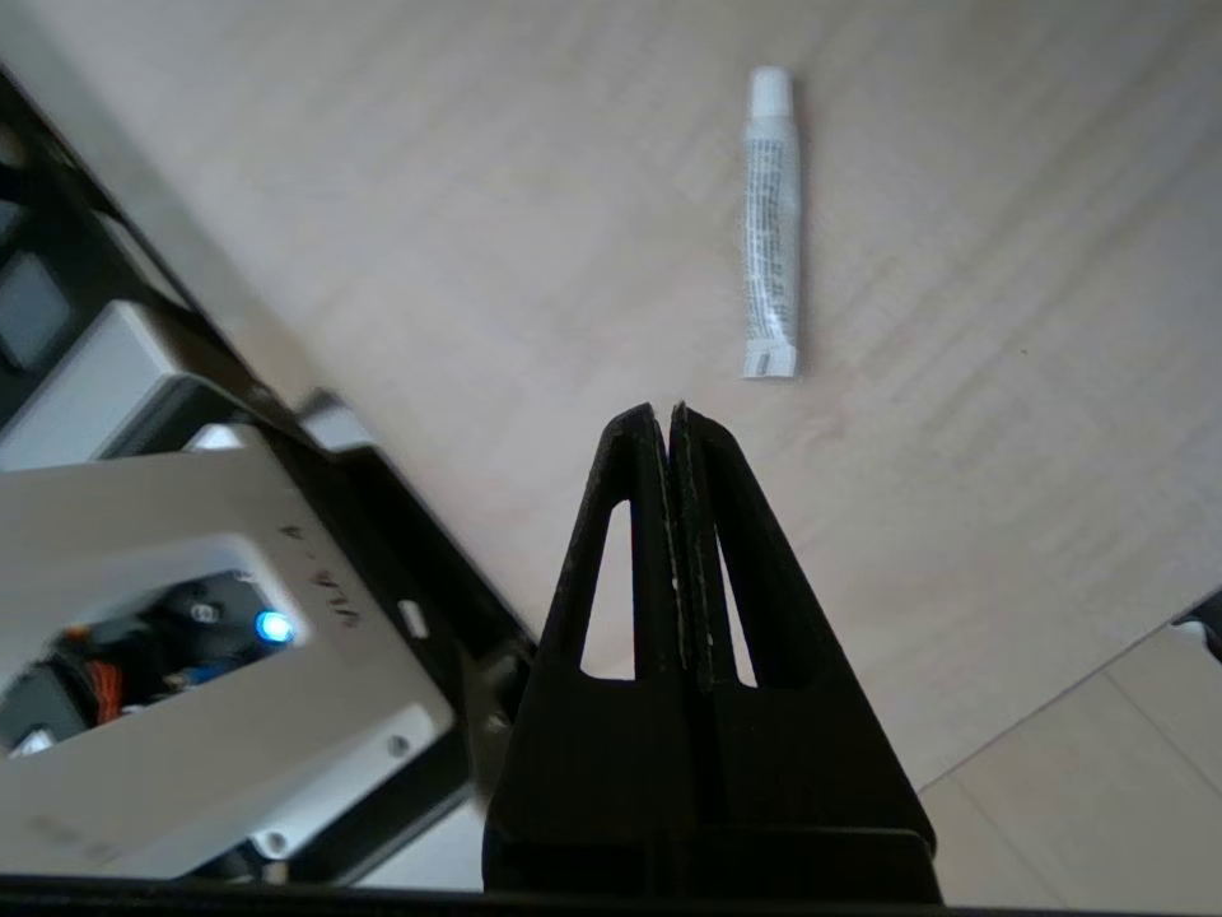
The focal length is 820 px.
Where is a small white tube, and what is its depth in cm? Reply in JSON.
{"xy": [769, 131], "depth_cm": 19.9}
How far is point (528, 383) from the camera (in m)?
0.231
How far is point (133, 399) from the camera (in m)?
0.450
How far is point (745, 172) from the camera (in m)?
0.206
